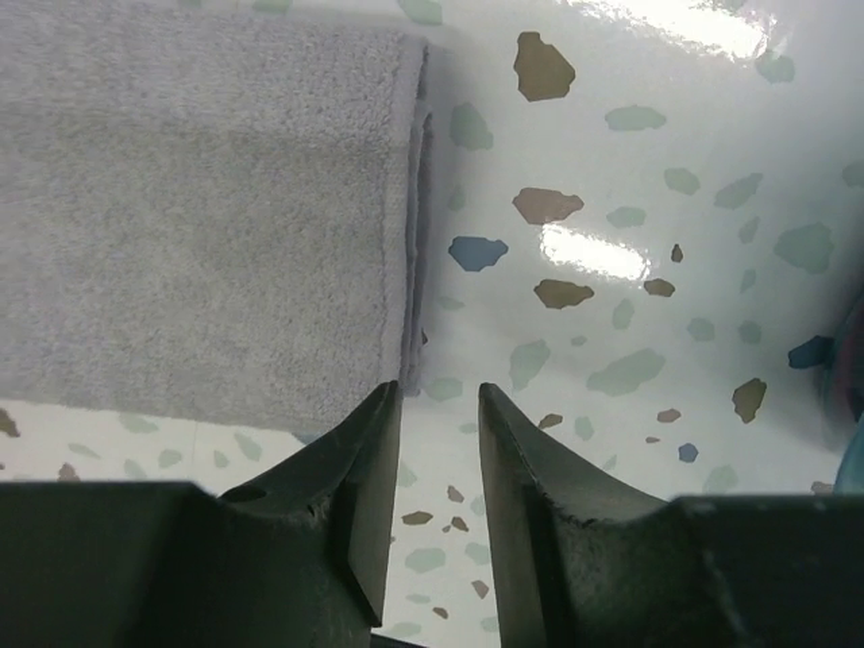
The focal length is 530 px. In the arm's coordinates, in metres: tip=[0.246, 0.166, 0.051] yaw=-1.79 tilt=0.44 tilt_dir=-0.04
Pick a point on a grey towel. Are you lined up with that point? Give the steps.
Grey towel: at (213, 174)
Spot straight below the gripper: (449, 329)
Gap right in the image ≈ -0.068 m
Gap up in the image ≈ 0.056 m
Image right, in the arm's axes = (cos(yaw), sin(yaw)) = (cos(-1.79), sin(-1.79)) = (-0.217, -0.976)
Image up, in the arm's axes = (-sin(yaw), cos(yaw)) = (0.976, -0.217)
Move = gap right × image right + gap up × image up = -0.068 × (-0.217, -0.976) + 0.056 × (0.976, -0.217) = (0.069, 0.054) m
Target = tip + move = (0.246, 0.166) + (0.069, 0.054) = (0.315, 0.220) m
Distance to move = √(0.069² + 0.054²) = 0.088 m
Lined up (within 0.02 m)? 0.088 ≥ 0.02, so no
